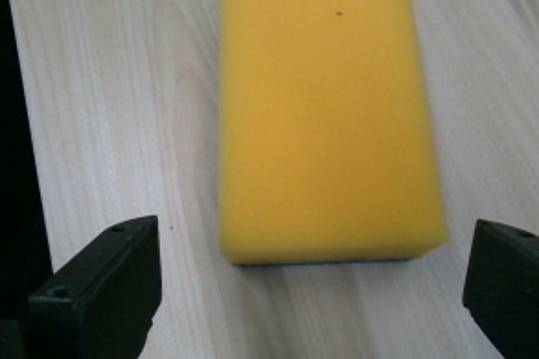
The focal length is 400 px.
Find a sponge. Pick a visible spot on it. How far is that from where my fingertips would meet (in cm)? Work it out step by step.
Where the fingertips would meet: at (305, 231), depth ≈ 11.2 cm
Sponge: at (330, 116), depth ≈ 13.1 cm
Forward = object depth − fingertip depth = 13.1 − 11.2 = 1.9 cm
Right of the fingertips ≈ 1.0 cm
Down from the fingertips ≈ -3.6 cm
Straight-line distance = √(forward² + right² + down²) = √(1.9² + 1.0² + (-3.6)²) = 4.2 cm
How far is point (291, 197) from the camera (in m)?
0.12
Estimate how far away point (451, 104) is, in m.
0.17
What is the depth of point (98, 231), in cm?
15.8
